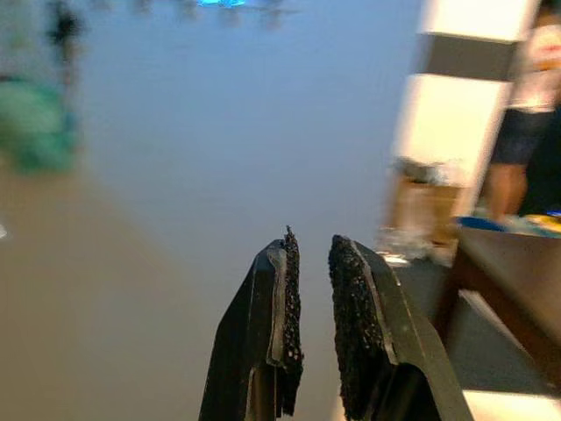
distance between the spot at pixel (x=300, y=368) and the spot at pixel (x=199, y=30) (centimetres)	38.3
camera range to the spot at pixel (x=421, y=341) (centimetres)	7.1
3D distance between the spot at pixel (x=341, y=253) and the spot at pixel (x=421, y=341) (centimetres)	3.2
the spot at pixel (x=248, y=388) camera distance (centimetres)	6.3
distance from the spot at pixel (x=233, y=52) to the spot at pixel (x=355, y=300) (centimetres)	36.1
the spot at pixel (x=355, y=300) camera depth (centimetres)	8.1
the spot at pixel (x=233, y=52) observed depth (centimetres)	38.1
